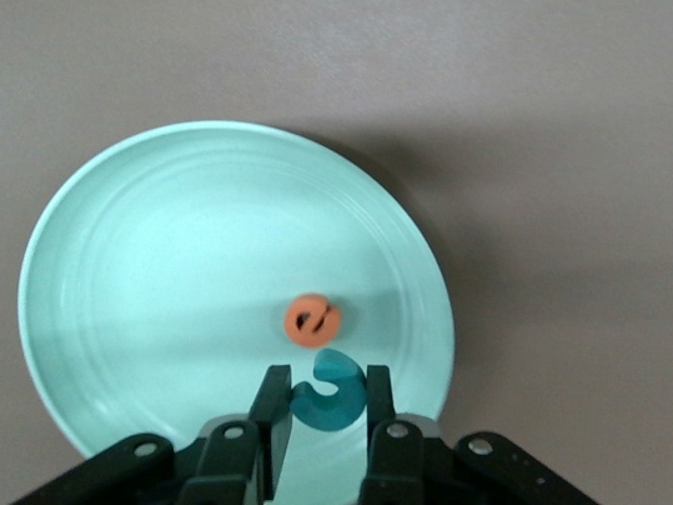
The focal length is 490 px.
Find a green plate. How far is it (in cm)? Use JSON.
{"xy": [171, 254], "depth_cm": 22.8}
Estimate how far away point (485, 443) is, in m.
0.11
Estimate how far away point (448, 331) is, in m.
0.21
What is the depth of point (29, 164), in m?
0.23
